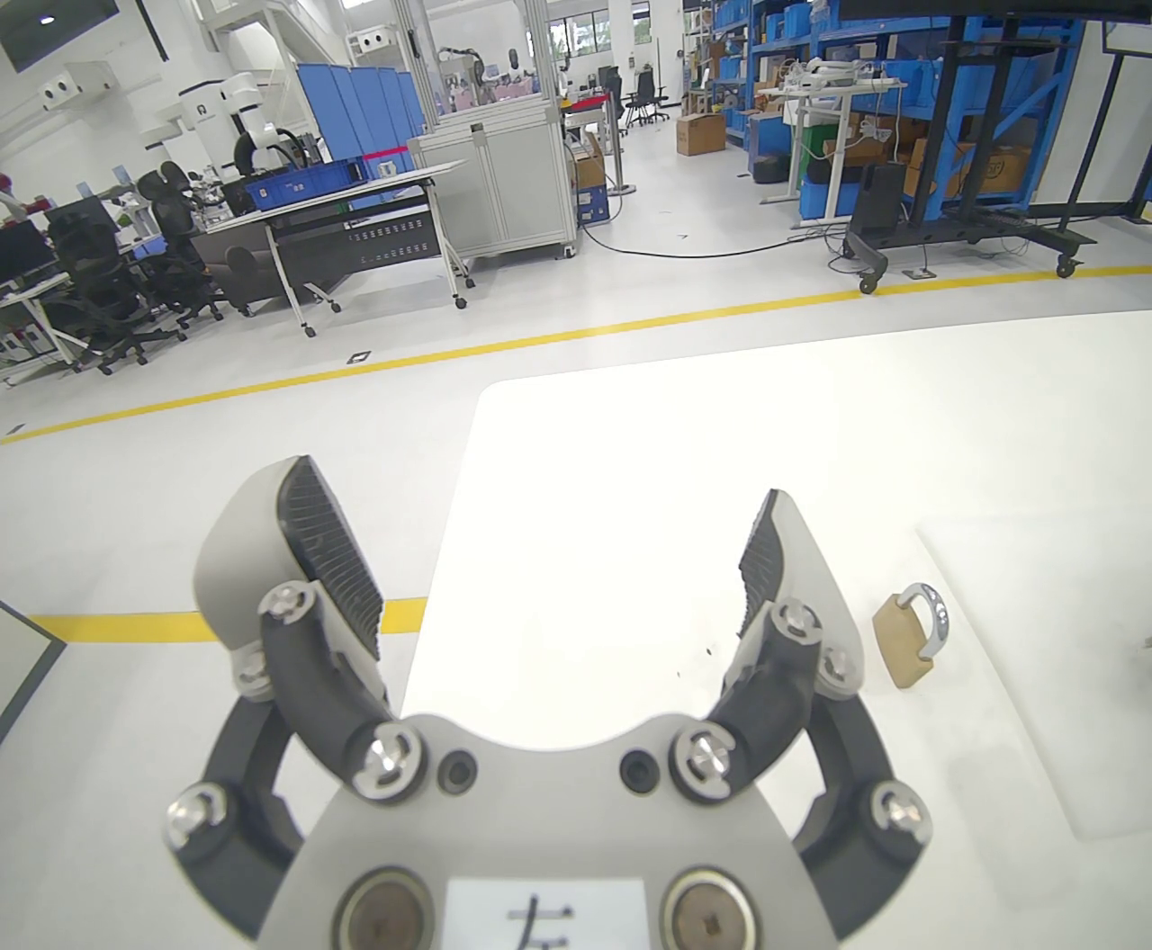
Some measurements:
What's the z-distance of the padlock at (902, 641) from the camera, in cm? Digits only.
23.8
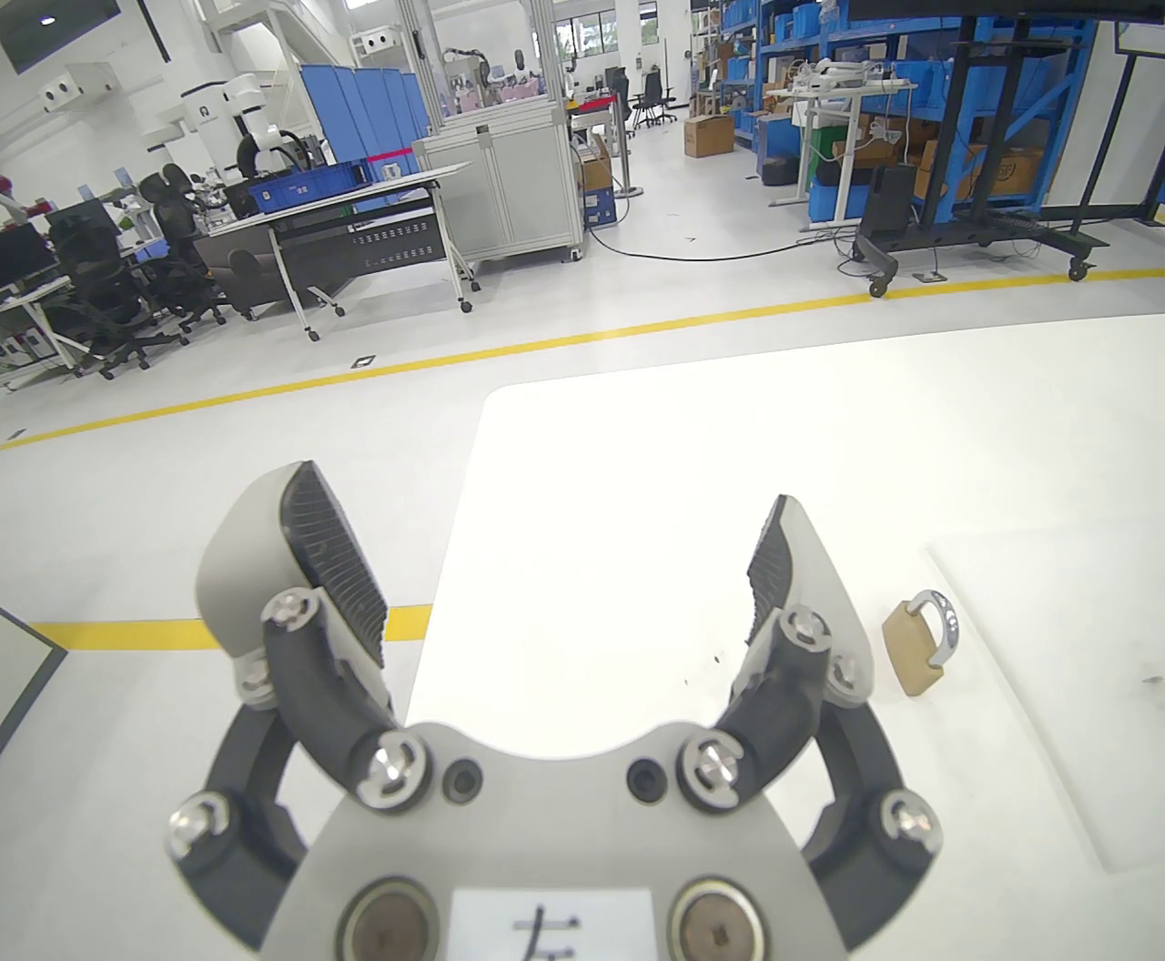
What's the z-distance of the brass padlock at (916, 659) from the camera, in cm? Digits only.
23.6
